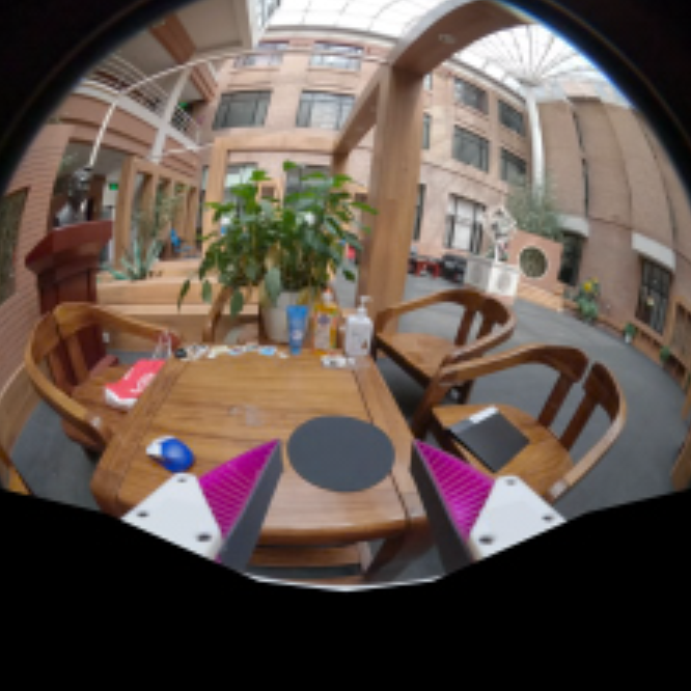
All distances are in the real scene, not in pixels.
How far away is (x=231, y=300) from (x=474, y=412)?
3.685ft

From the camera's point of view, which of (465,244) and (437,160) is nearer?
(437,160)

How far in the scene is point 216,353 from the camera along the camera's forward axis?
0.821 m

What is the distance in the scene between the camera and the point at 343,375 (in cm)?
80.1

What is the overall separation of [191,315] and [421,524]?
6.365 feet

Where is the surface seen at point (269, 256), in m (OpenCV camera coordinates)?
(-0.344, -0.400, 1.151)

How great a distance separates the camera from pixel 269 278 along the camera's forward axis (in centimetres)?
106.1

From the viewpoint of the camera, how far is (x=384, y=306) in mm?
2034

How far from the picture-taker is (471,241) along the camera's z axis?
782.6 centimetres

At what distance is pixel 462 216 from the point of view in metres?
7.427

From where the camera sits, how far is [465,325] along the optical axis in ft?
5.328

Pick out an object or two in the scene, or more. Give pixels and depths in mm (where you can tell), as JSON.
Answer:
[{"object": "small blue mouse", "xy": [172, 455], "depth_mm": 383}, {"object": "wooden table", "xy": [263, 403], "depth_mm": 630}, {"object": "potted plant", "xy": [278, 231]}]

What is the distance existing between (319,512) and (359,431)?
22.4 centimetres

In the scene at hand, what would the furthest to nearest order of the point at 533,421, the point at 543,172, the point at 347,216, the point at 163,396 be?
the point at 543,172 → the point at 347,216 → the point at 533,421 → the point at 163,396

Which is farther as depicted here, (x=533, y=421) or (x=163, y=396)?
(x=533, y=421)

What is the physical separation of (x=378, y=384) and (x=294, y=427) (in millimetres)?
298

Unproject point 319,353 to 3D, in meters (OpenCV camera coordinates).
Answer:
(-0.087, 0.025, 0.900)

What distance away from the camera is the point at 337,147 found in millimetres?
3686
